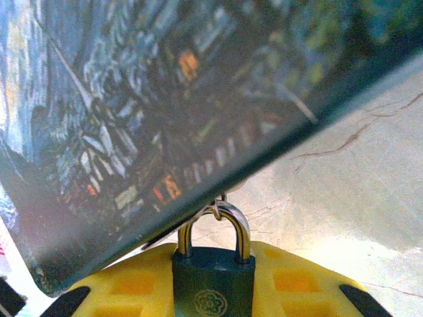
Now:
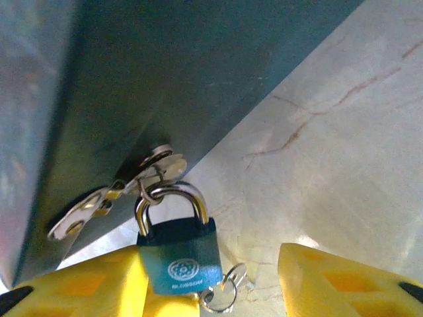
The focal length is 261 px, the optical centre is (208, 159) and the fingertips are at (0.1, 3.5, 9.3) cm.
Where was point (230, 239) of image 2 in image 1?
[270, 242]
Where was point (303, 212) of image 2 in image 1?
[356, 214]
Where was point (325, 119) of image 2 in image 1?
[390, 121]
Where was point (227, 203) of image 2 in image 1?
[270, 205]
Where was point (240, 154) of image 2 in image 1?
[291, 156]
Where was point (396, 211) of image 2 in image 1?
out of view
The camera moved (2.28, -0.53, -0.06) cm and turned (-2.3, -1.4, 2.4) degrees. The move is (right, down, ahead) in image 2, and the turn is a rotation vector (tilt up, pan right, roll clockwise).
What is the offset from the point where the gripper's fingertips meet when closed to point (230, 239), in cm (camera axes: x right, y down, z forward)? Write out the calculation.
In image 1: (270, 242)
Lens distortion: small
With the camera's turn undone = (270, 242) rotated by (2.3, 1.4, -2.4) degrees = (279, 228)
Disparity in x = 279 - 230 = 49 px
Pixels from centre = 279 - 208 = 71 px
Depth = (focal length * move right - pixels from centre * move ahead) / disparity = (261 * 2.28 - 71 * (-0.06)) / 49 = (595.08 - (-4.26)) / 49 = 599.34 / 49 = 12.2 cm
Right of the camera = (x - centre x) * depth / focal length = (230 - 208) * 12.2 / 261 = 1.0 cm
Down from the camera = (y - centre y) * depth / focal length = (239 - 159) * 12.2 / 261 = 3.7 cm
Offset = (right, down, depth) - fingertips = (1.0, 3.7, 12.2) - (0.1, 3.5, 9.3) = (0.9, 0.2, 2.9) cm
Between the fingers? no
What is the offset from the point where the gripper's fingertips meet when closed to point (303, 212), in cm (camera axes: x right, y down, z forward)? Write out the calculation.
In image 1: (356, 214)
Lens distortion: small
With the camera's turn undone = (356, 214) rotated by (2.3, 1.4, -2.4) degrees = (365, 197)
Disparity in x = 365 - 303 = 62 px
Pixels from centre = 365 - 208 = 157 px
Depth = (focal length * move right - pixels from centre * move ahead) / disparity = (261 * 2.28 - 157 * (-0.06)) / 62 = (595.08 - (-9.42)) / 62 = 604.5 / 62 = 9.8 cm
Right of the camera = (x - centre x) * depth / focal length = (303 - 208) * 9.8 / 261 = 3.6 cm
Down from the camera = (y - centre y) * depth / focal length = (212 - 159) * 9.8 / 261 = 2.0 cm
Offset = (right, down, depth) - fingertips = (3.6, 2.0, 9.8) - (0.1, 3.5, 9.3) = (3.5, -1.5, 0.5) cm
Between the fingers? maybe
